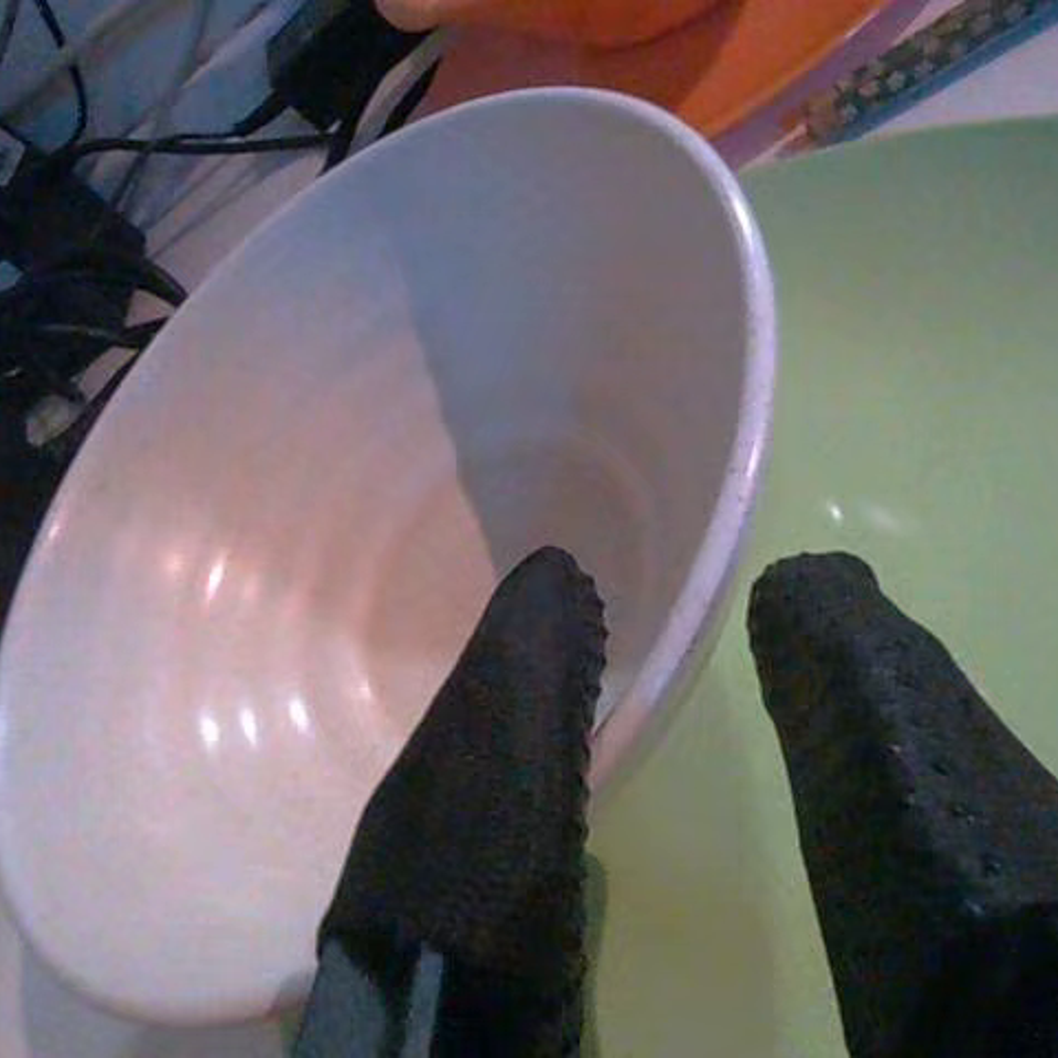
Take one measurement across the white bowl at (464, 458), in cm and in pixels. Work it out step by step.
Real span ~ 13.4 cm
Endpoints: (46, 958), (717, 158)
Span in pixels = sqrt((717 - 46)**2 + (958 - 158)**2) = 1044 px
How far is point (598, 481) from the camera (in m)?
0.168
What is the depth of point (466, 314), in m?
0.177
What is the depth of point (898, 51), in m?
0.214
